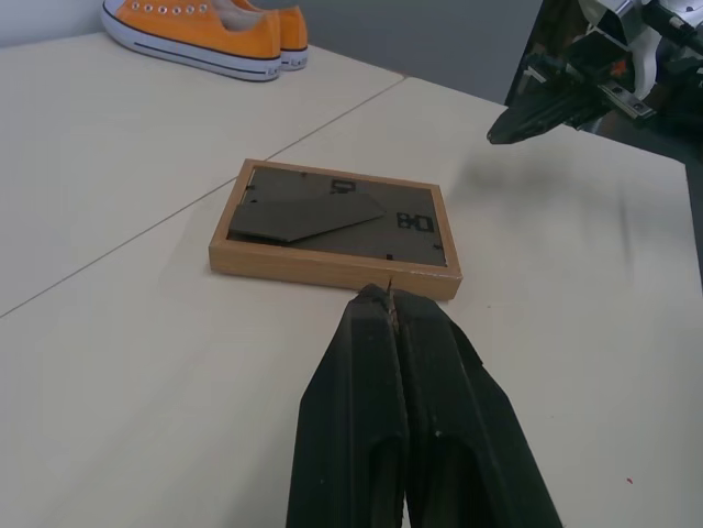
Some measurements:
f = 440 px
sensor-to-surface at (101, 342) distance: 222mm
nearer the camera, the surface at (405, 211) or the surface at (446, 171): The surface at (405, 211)
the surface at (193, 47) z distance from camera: 513mm
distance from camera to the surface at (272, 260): 259mm
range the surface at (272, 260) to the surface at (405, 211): 105mm
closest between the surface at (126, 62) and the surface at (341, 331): The surface at (341, 331)
